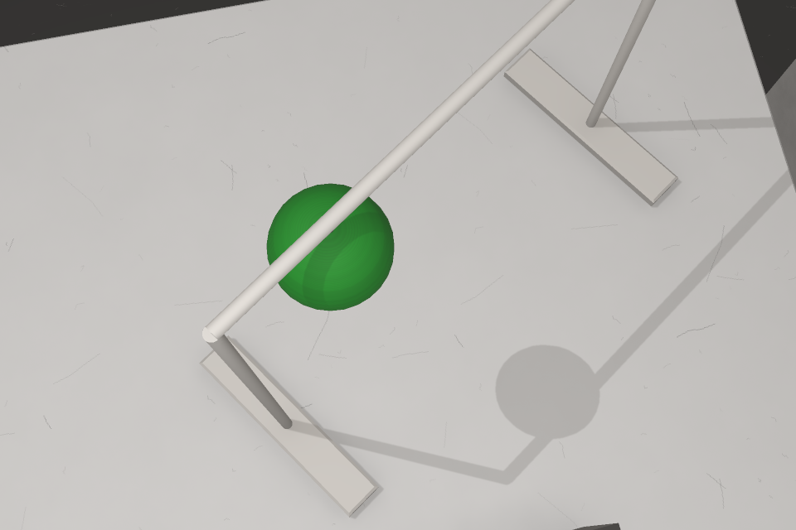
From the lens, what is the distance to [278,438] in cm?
76.6

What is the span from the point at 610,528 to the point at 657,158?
1.065 feet

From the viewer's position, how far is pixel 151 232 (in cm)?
81.9

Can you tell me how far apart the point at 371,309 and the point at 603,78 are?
27.2 centimetres

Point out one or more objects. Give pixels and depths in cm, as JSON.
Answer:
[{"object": "ball", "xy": [339, 255], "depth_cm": 46.9}]

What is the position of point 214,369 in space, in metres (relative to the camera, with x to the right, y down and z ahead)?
(-0.137, 0.078, 0.779)

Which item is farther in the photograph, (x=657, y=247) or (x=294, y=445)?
(x=657, y=247)

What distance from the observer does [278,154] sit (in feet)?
2.75

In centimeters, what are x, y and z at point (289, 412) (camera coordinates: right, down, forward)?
(-8.0, 11.0, 77.1)

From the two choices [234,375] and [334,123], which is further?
[334,123]

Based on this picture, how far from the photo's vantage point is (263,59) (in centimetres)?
85.9

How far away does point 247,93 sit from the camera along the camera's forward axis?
850mm

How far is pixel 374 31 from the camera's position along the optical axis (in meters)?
0.87

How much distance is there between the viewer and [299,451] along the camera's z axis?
763mm

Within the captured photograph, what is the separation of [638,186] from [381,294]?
0.22 m

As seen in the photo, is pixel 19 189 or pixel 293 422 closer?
pixel 293 422

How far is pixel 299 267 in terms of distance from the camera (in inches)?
18.60

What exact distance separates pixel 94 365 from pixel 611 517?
403 millimetres
